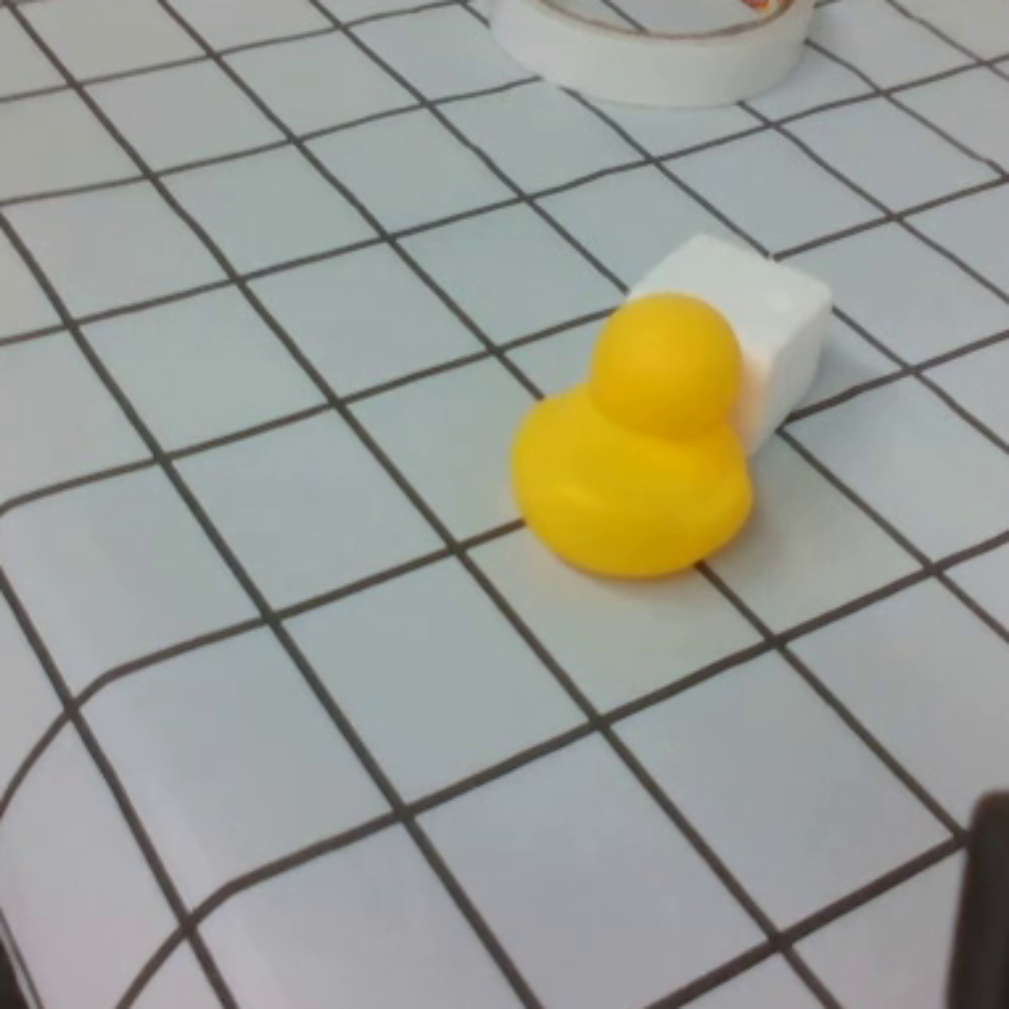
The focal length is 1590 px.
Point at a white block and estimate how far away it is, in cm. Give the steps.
Position in the image: (754, 328)
Opposite edges: (687, 241), (806, 392)
Span in the image = √((806 - 687)² + (392 - 241)²) = 192 px
Real span ≈ 4.0 cm
Distance from the camera = focal length · real span / span in the image = 1590 · 4.0 / 192 = 33.1 cm
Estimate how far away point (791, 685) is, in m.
0.283
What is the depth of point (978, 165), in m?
0.417
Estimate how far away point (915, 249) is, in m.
0.386
